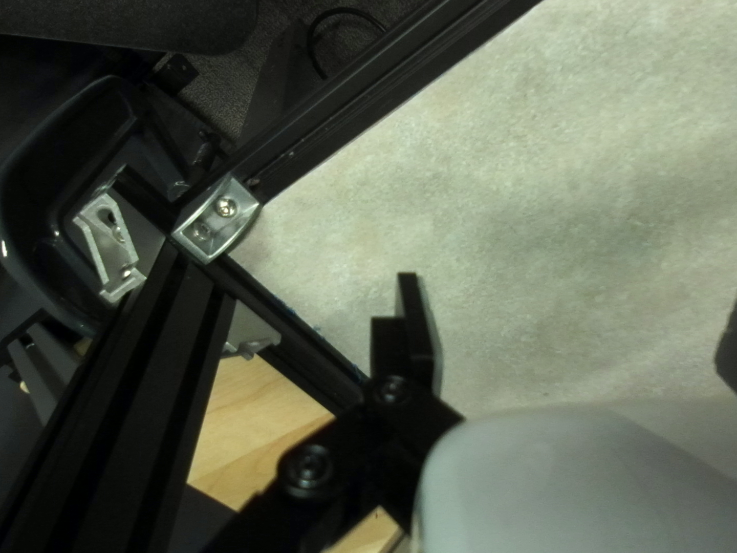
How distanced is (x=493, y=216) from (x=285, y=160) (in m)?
0.092

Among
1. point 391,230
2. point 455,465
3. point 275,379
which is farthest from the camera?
point 275,379

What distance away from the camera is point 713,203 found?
239 mm

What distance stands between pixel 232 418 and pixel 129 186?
0.163m

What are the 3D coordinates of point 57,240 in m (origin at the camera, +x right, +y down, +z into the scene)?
(-0.133, -0.015, 0.229)

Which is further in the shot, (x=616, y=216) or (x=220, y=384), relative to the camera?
(x=220, y=384)

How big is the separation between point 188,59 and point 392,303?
995 millimetres

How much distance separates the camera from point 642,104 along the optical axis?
0.210 m

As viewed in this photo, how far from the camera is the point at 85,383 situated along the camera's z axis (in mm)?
157

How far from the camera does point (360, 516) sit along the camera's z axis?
104mm

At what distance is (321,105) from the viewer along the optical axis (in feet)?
0.683

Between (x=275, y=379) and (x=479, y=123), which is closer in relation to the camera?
(x=479, y=123)

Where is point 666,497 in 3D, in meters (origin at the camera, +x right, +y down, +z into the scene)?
(0.036, 0.027, 0.068)

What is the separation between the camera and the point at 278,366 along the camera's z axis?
0.261 metres

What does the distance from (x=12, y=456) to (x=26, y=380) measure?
13.11 inches

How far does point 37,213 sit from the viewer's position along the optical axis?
8.81 inches

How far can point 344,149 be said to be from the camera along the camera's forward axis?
0.710 feet

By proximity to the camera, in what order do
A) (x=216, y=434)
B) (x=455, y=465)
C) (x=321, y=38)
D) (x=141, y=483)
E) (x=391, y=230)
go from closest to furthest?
(x=455, y=465) → (x=141, y=483) → (x=391, y=230) → (x=216, y=434) → (x=321, y=38)

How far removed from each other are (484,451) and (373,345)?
0.057 metres

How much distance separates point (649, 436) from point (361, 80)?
162 mm

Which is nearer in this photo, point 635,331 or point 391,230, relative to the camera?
point 391,230

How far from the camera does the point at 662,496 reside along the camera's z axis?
6.8 centimetres

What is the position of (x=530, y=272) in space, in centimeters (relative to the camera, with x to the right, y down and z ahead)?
(7.6, -0.2, 25.8)
